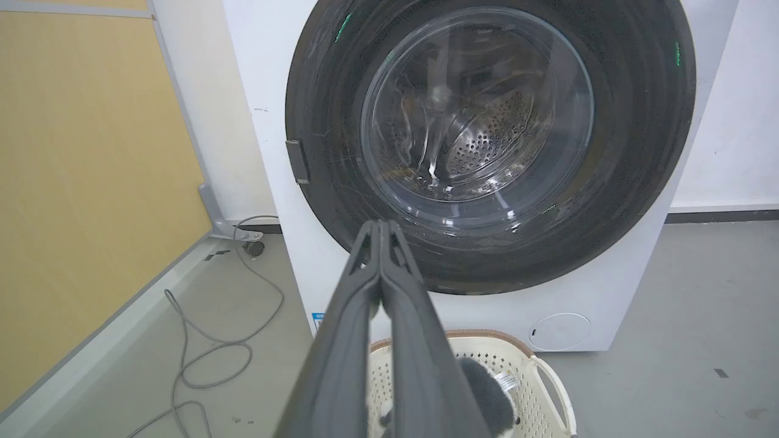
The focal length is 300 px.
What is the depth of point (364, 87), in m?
0.391
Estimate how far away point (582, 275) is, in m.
0.498
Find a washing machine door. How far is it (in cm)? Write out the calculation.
Location: (632, 152)
Opposite edges: (288, 147), (681, 147)
Size in the image = 681 - 288 = 393 px
Actual size ≈ 48.7 cm
Distance from the camera = focal length · actual size / size in the image = 300 · 48.7 / 393 = 37.2 cm
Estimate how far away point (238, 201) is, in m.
1.120
